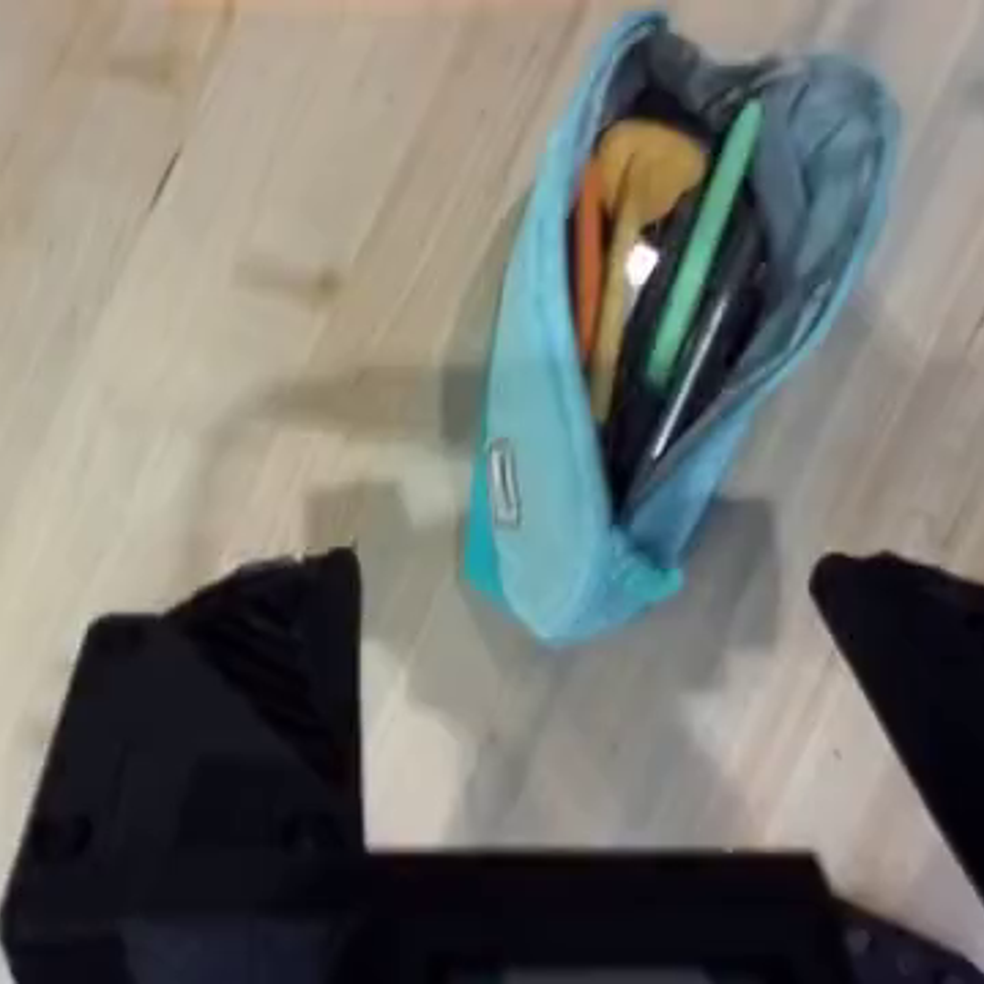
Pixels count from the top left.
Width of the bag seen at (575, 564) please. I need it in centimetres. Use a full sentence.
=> The true width of the bag seen at (575, 564) is 9.4 centimetres.
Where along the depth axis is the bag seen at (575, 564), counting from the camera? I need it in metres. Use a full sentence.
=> Looking through the camera, the bag seen at (575, 564) is about 0.337 metres away.
